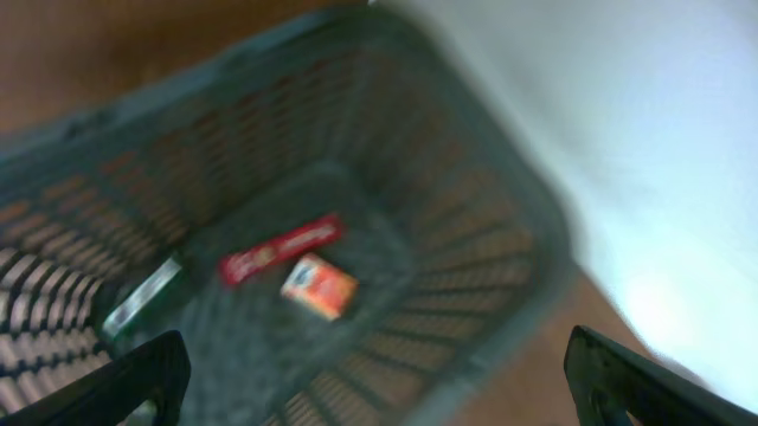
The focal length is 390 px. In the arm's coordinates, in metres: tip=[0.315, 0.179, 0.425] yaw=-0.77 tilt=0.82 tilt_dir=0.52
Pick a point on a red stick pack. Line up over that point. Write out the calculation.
Red stick pack: at (316, 232)
Spot straight below the gripper: (280, 341)
Gap right in the picture ~ 0.033 m
Gap up in the picture ~ 0.138 m
Picture right, in the arm's axes = (cos(yaw), sin(yaw)) = (cos(-0.77), sin(-0.77)) = (0.718, -0.696)
Picture up, in the arm's axes = (-sin(yaw), cos(yaw)) = (0.696, 0.718)
Move = gap right * picture right + gap up * picture up = 0.033 * (0.718, -0.696) + 0.138 * (0.696, 0.718) = (0.120, 0.076) m
New position = tip + move = (0.315, 0.179) + (0.120, 0.076) = (0.435, 0.255) m
Distance to move = sqrt(0.120**2 + 0.076**2) = 0.142 m
Lined up before moving (within 0.02 m)? 0.142 >= 0.02, so no
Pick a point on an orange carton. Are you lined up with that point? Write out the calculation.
Orange carton: at (320, 285)
Spot straight below the gripper: (280, 341)
Gap right in the picture ~ 0.039 m
Gap up in the picture ~ 0.066 m
Picture right, in the arm's axes = (cos(yaw), sin(yaw)) = (cos(-0.77), sin(-0.77)) = (0.718, -0.696)
Picture up, in the arm's axes = (-sin(yaw), cos(yaw)) = (0.696, 0.718)
Move = gap right * picture right + gap up * picture up = 0.039 * (0.718, -0.696) + 0.066 * (0.696, 0.718) = (0.074, 0.020) m
New position = tip + move = (0.315, 0.179) + (0.074, 0.020) = (0.389, 0.199) m
Distance to move = sqrt(0.074**2 + 0.020**2) = 0.077 m
Lined up (within 0.02 m)? 0.077 >= 0.02, so no
